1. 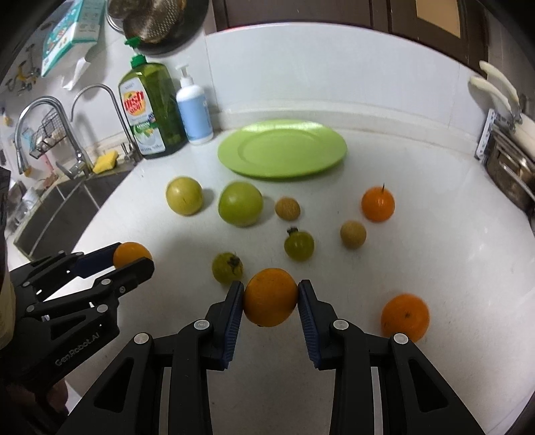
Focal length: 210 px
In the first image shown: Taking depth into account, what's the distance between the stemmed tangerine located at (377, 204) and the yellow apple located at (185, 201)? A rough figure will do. Around 22 cm, point to point.
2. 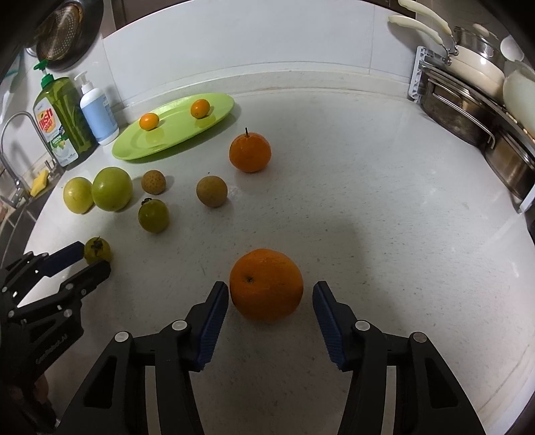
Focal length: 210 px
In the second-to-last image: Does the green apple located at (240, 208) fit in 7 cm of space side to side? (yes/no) Yes
